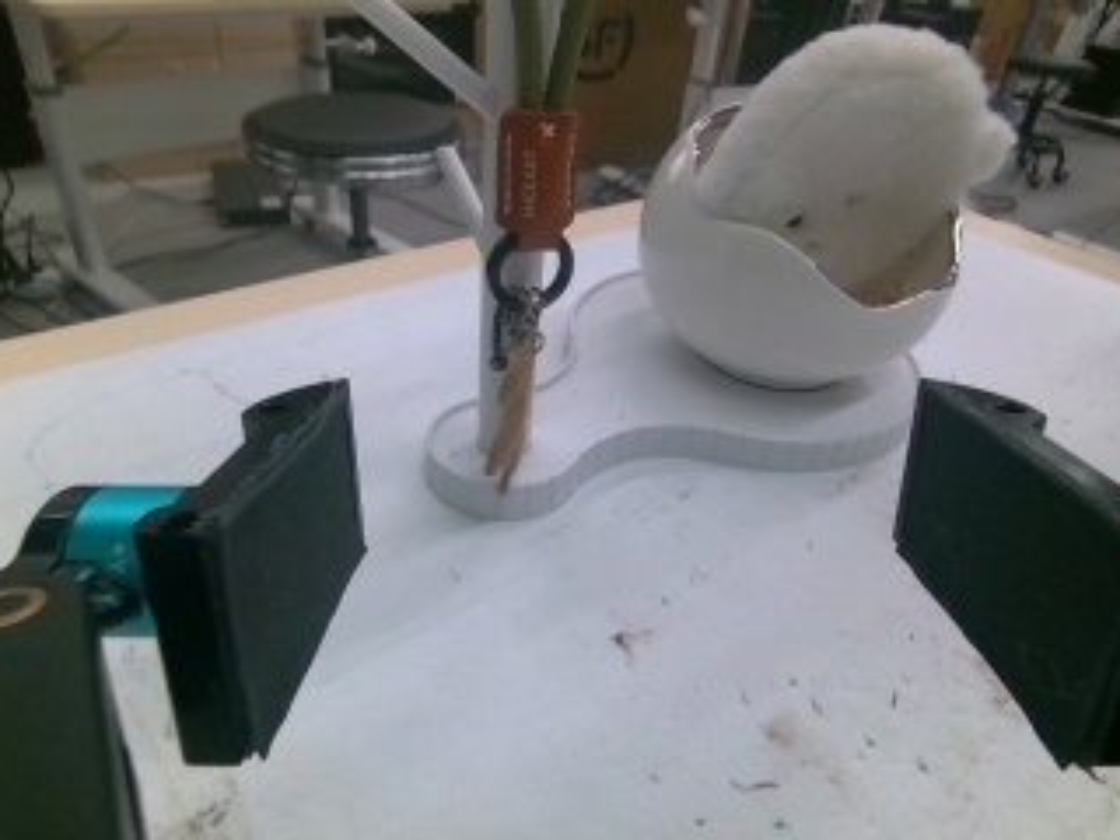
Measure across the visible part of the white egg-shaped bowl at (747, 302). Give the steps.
True size ≈ 12.5 cm
Edges: (644, 196), (924, 334)
Apparent size = √((924 - 644)² + (334 - 196)²) = 312 px
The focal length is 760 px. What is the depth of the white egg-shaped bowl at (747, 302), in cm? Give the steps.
Distance from the camera = focal length · true size / apparent size = 760 · 12.5 / 312 = 30.4 cm
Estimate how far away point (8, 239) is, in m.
1.715
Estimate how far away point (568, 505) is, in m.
0.280
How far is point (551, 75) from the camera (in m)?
0.206
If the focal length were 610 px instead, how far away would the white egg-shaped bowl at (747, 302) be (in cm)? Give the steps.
Distance from the camera = focal length · true size / apparent size = 610 · 12.5 / 312 = 24.4 cm
